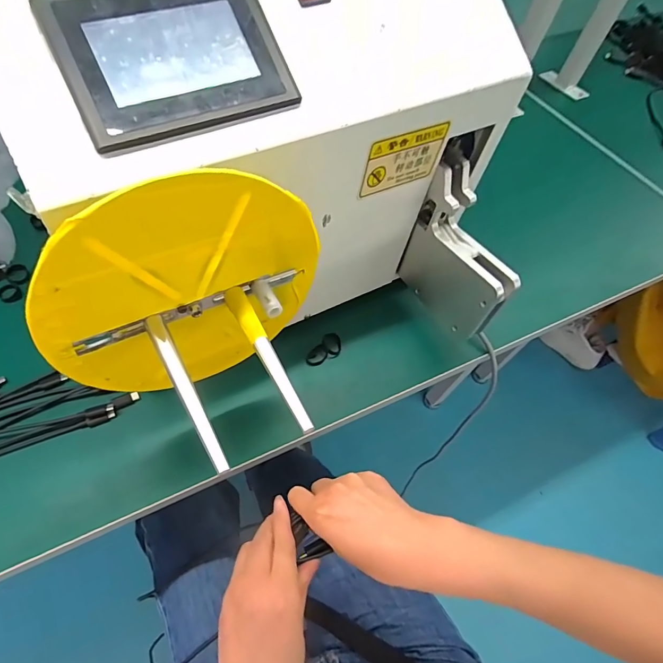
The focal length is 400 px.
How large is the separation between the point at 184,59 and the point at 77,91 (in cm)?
7.0

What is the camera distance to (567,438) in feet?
4.758

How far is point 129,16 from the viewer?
0.259 meters

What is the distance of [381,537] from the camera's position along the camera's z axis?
27.7 centimetres

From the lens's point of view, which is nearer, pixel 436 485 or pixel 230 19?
pixel 230 19

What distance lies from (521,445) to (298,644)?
1497mm

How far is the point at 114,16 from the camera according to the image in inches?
10.07

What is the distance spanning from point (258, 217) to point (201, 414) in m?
0.127

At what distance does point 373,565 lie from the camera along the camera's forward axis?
0.275 metres

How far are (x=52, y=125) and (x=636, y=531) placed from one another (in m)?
1.919

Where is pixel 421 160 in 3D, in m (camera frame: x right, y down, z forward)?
(0.075, -0.145, 0.377)

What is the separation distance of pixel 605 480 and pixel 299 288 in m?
1.564

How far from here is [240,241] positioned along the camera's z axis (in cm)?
26.0

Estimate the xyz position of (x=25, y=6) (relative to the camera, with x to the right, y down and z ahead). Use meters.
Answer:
(-0.182, -0.190, 0.241)

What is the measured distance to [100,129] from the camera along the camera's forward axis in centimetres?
23.9

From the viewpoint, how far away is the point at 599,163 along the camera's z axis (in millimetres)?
768

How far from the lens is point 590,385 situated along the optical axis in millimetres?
1354

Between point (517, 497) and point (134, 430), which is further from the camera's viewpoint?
point (517, 497)

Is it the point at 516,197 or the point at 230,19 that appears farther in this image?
the point at 516,197

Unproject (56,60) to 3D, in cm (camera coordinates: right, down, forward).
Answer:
(-16.5, -15.9, 24.1)

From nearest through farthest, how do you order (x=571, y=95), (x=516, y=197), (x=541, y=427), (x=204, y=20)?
(x=204, y=20)
(x=571, y=95)
(x=516, y=197)
(x=541, y=427)

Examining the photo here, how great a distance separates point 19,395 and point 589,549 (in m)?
1.879

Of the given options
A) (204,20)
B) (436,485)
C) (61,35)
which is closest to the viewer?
(61,35)
